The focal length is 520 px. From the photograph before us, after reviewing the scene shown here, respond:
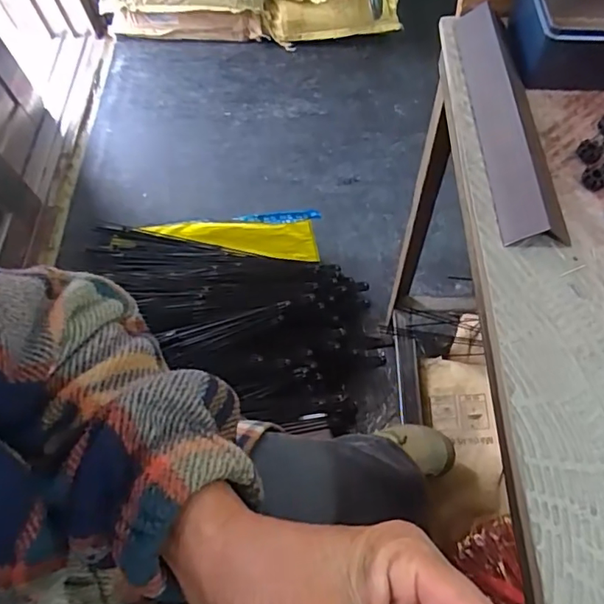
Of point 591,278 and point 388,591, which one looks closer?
point 388,591

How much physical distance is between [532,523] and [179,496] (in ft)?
0.653

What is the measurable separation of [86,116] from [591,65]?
5.125ft

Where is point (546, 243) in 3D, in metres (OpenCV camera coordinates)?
(0.181, -0.044, 0.365)

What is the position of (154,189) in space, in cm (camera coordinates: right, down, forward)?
(-39.9, -31.5, 145.6)

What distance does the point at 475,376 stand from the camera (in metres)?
1.036

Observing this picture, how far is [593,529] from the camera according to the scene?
292 mm

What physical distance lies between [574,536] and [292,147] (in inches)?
52.69

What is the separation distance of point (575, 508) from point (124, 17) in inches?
74.94

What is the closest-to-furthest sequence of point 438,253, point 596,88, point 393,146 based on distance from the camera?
1. point 596,88
2. point 438,253
3. point 393,146

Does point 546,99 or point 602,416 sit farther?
point 546,99

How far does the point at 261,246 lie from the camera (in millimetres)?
1290

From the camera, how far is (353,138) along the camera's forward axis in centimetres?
147.7

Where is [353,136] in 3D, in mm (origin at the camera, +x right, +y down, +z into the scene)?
(155, -490, 1484)

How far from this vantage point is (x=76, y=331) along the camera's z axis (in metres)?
0.307

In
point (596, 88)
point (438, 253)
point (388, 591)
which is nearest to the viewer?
point (388, 591)

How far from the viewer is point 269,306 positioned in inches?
41.65

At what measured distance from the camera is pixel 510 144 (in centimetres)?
38.3

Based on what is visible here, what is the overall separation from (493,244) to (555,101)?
0.169 meters

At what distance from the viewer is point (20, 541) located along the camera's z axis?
27.1cm

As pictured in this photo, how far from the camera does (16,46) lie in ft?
6.315

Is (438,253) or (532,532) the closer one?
(532,532)

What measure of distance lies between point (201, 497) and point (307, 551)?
56 mm
